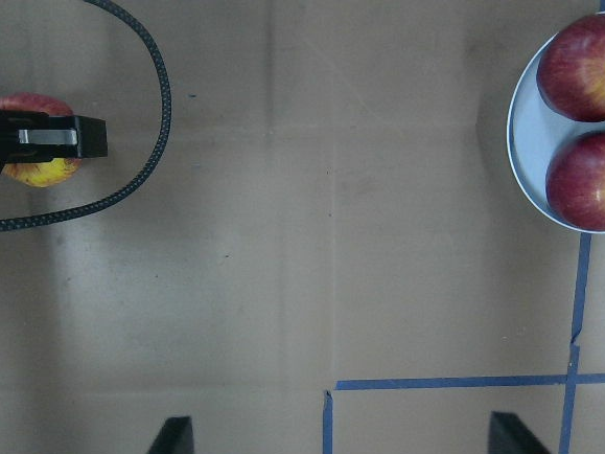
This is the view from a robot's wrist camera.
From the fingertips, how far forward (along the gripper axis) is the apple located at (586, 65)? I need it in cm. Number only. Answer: 20.3
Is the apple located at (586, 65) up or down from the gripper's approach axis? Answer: up
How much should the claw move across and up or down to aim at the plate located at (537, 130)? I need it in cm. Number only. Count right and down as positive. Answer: (19.0, -13.8)
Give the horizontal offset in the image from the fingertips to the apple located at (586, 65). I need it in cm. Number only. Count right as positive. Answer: 19.3
